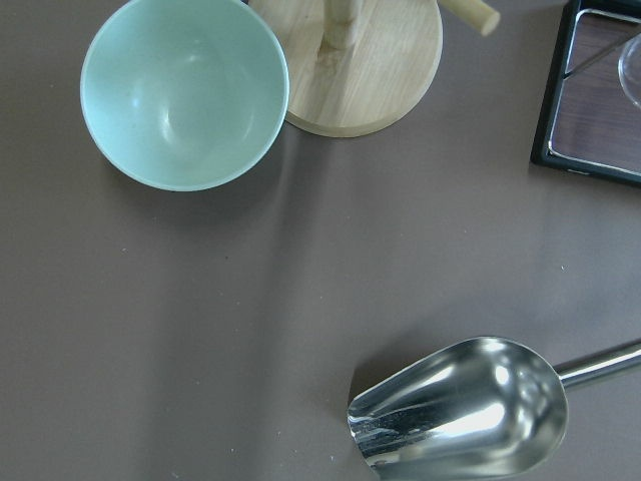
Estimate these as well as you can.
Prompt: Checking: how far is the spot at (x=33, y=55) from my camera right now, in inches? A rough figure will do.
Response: 14 inches

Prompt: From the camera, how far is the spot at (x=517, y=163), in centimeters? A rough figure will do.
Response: 35 centimeters

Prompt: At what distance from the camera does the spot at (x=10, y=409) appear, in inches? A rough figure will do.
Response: 14 inches

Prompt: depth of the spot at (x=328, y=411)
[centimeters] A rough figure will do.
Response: 35 centimeters

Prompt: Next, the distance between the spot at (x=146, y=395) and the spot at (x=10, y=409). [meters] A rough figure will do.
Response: 0.10 meters

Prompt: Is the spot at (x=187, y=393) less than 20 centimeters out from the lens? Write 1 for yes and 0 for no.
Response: 0

